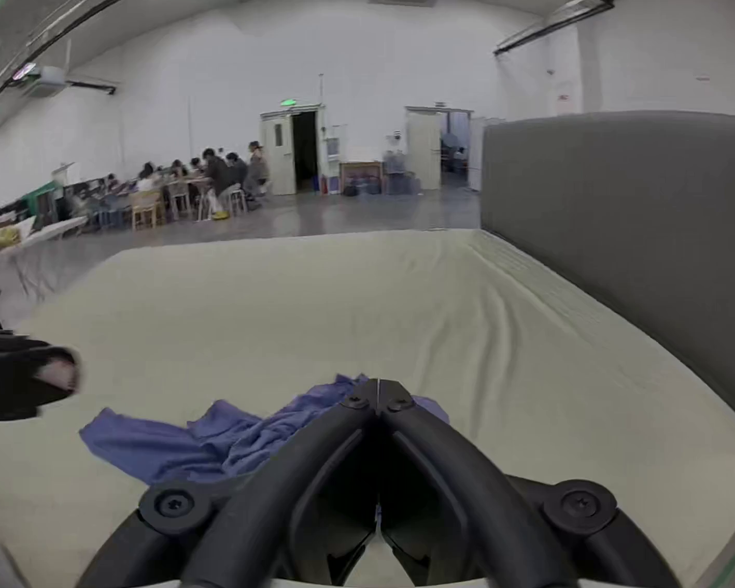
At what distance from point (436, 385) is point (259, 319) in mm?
429

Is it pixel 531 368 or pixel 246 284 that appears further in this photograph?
pixel 246 284

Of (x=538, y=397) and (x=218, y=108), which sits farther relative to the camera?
(x=218, y=108)

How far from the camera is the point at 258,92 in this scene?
568.4 cm

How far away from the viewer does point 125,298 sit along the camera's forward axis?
0.76 meters

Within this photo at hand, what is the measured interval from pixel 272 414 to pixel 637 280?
2.617 ft

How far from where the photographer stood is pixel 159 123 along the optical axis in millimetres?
5609

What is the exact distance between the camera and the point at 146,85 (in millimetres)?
5036

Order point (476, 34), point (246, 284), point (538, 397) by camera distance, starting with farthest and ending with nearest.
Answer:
point (476, 34) > point (246, 284) > point (538, 397)

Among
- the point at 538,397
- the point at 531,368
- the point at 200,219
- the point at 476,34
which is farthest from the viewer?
the point at 476,34

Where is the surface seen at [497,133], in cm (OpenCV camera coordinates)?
(55.0, -66.6, 103.9)

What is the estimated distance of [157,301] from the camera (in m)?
0.75

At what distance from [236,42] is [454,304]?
27.014ft

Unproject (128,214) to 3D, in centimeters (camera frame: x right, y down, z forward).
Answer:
(-504.9, -149.8, 471.7)

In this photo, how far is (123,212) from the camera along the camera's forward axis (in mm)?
4573

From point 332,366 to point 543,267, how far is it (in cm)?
77.1

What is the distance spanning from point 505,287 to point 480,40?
8.33 metres

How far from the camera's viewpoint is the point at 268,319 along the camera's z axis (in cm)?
66.9

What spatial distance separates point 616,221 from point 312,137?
736.4 centimetres

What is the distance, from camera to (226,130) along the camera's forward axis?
19.751 feet

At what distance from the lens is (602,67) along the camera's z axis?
435.2 centimetres

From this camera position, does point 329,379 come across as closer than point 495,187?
Yes

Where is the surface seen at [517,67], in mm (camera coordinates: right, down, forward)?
(4076, -6051, 5657)
